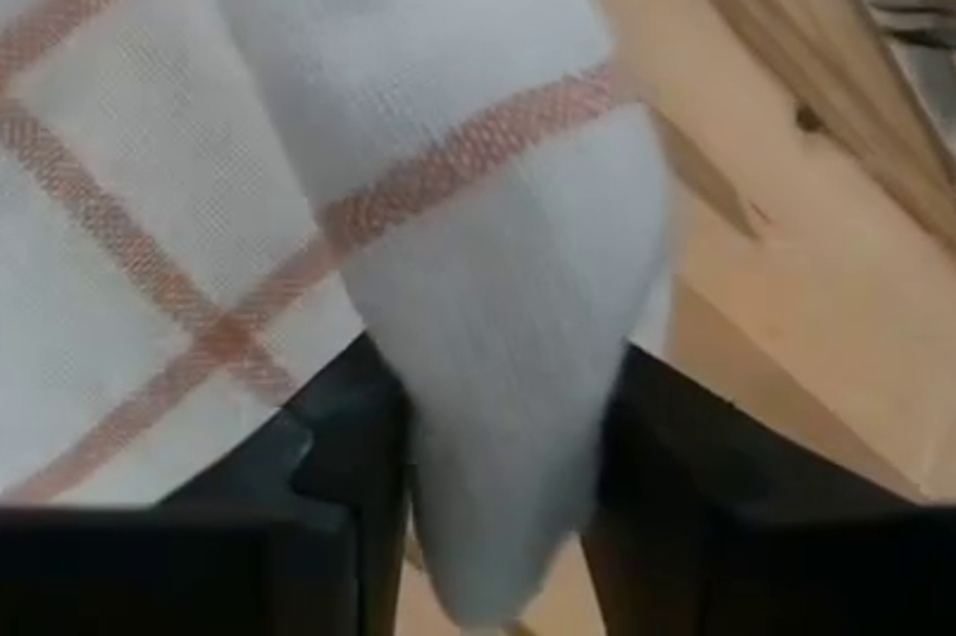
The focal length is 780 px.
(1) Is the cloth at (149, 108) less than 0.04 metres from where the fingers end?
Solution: no
